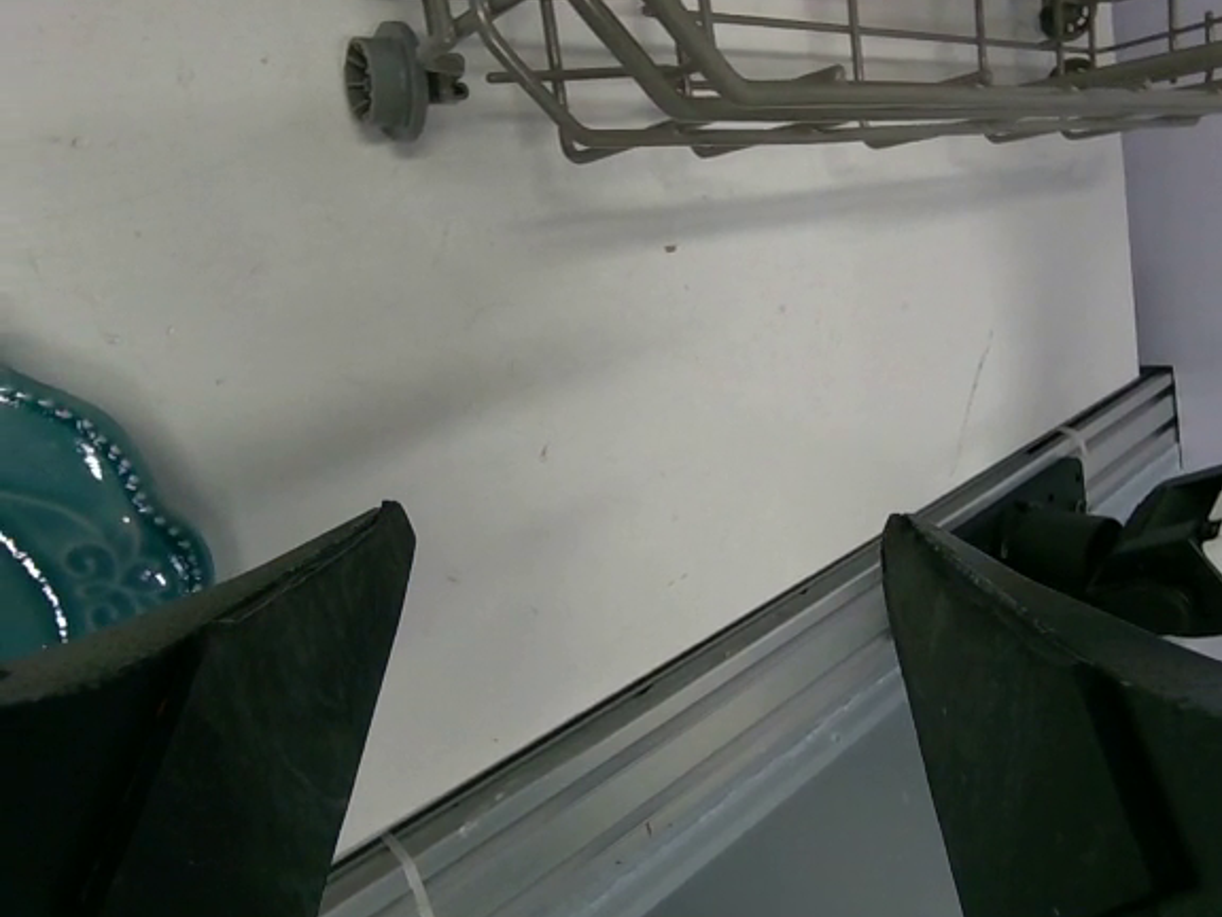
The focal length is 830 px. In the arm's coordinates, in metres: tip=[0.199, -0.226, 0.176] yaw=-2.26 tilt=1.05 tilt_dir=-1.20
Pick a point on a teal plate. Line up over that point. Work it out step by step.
Teal plate: at (96, 555)
Spot straight below the gripper: (335, 468)
Error right in the image ≈ -0.068 m
Error up in the image ≈ -0.021 m
Image right, in the arm's axes = (cos(yaw), sin(yaw)) = (cos(-2.26), sin(-2.26)) = (-0.636, -0.772)
Image up, in the arm's axes = (-sin(yaw), cos(yaw)) = (0.772, -0.636)
Move = error right · image right + error up · image up = -0.068 · (-0.636, -0.772) + (-0.021) · (0.772, -0.636) = (0.027, 0.066) m
New position = tip + move = (0.199, -0.226) + (0.027, 0.066) = (0.226, -0.160) m
Length of the move = √(0.027² + 0.066²) = 0.071 m
Lined up already (within 0.02 m)? 0.071 ≥ 0.02, so no
